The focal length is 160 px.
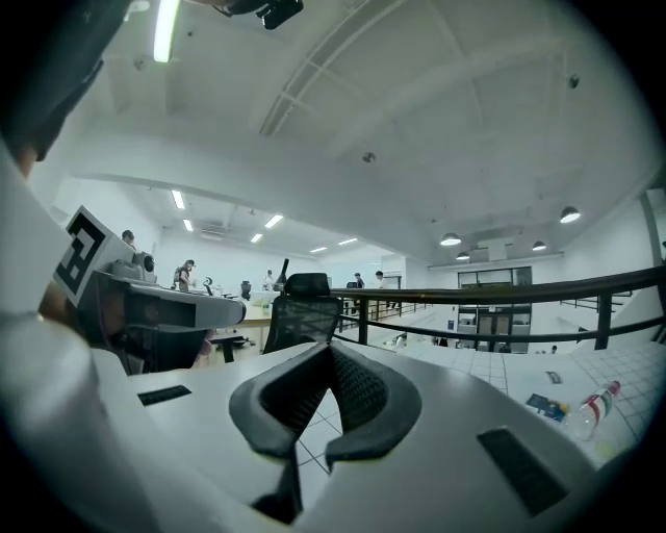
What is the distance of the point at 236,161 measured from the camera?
180.6cm

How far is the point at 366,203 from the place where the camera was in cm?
339.9

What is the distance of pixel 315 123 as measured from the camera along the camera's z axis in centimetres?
201.6

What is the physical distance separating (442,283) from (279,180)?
24.124ft

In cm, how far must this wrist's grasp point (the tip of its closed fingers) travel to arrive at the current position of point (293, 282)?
106.6

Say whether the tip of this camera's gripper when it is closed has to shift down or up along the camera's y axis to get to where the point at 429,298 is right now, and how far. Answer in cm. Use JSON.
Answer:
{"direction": "down", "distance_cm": 13.6}

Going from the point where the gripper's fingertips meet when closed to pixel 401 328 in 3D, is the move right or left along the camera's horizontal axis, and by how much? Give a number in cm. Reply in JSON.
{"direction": "right", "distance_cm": 45.4}

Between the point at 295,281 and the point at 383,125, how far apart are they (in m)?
2.719

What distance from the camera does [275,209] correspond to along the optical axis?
2.215 meters

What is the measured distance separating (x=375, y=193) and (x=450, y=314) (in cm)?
642.9

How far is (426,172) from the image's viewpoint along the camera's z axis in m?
2.719

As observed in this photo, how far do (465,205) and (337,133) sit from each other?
3.758 m

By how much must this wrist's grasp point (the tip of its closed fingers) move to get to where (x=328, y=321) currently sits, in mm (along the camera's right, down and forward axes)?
(-2, 312, 857)

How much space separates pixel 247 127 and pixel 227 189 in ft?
3.706

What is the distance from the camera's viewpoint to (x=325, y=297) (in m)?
1.056

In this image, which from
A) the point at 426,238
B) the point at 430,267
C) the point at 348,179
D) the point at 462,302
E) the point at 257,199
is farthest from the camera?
the point at 430,267

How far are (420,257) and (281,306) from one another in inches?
222.29

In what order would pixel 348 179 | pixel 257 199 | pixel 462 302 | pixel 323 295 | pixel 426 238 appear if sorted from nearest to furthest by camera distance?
pixel 462 302 → pixel 323 295 → pixel 257 199 → pixel 348 179 → pixel 426 238

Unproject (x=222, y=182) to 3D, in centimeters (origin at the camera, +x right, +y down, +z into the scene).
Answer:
(-142.2, -107.2, 171.4)

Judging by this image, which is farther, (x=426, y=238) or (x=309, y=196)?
(x=426, y=238)

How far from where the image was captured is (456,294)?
66.4 centimetres

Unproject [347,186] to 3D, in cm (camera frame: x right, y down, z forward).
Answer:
(35.7, -157.5, 303.2)

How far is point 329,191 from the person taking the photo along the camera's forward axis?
9.195ft

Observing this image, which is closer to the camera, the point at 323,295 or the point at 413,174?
the point at 323,295

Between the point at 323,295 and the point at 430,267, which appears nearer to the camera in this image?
the point at 323,295

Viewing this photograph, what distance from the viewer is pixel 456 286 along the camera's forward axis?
19.002 ft

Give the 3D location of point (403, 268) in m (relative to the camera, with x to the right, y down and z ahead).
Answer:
(2.560, 0.155, 5.181)
